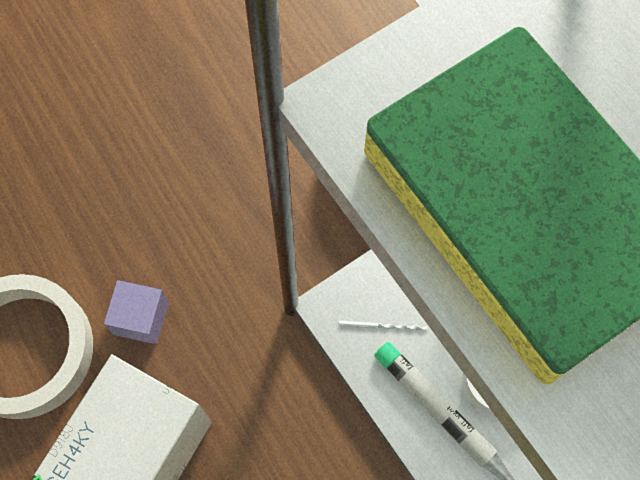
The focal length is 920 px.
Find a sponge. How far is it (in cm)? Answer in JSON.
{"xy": [521, 198], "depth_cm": 31.9}
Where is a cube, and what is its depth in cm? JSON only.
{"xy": [136, 312], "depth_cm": 62.9}
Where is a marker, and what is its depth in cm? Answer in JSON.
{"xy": [441, 410], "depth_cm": 60.8}
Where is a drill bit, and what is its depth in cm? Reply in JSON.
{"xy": [379, 325], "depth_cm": 63.9}
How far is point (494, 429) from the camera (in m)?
0.62
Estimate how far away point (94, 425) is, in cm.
55.8
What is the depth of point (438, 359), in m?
0.63
